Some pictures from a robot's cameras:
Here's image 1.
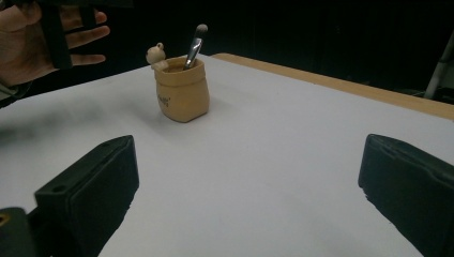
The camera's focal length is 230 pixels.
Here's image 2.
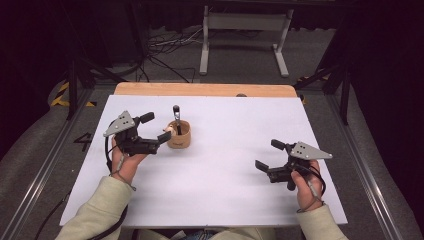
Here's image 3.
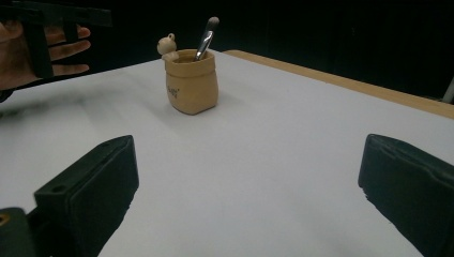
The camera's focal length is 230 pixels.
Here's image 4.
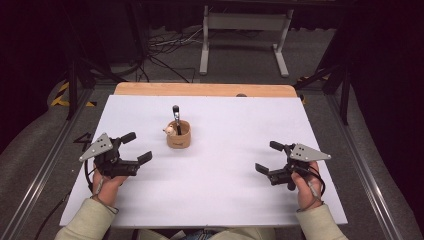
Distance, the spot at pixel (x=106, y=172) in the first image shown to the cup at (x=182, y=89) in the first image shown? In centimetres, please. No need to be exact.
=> It's about 26 centimetres.
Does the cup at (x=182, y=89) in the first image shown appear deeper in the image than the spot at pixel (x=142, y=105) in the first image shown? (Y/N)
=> N
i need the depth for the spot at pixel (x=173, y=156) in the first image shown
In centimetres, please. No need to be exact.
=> Roughly 28 centimetres from the viewpoint.
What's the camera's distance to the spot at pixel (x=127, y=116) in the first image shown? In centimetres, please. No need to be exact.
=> That's 38 centimetres.
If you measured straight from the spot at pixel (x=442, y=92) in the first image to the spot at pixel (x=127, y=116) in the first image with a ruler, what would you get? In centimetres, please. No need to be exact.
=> I get 172 centimetres.
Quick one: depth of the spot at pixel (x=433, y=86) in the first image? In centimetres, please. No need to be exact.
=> It's 127 centimetres away.
